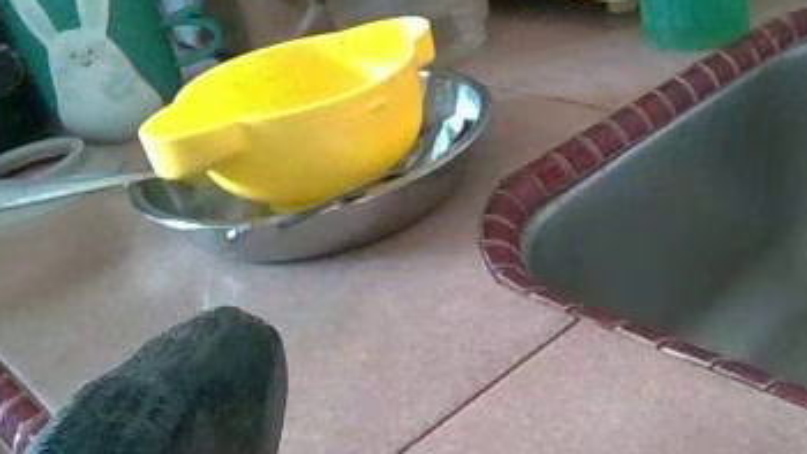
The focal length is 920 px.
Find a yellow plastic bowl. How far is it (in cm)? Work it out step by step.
Location: (307, 120)
Opposite edges: (149, 158), (421, 95)
Size in the image = √((421 - 149)² + (158 - 95)²) = 279 px
Physical size ≈ 11.3 cm
Distance from the camera = focal length · physical size / size in the image = 920 · 11.3 / 279 = 37.3 cm
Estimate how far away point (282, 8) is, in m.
0.568
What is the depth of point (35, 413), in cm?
32.3
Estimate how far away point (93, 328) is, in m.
0.367
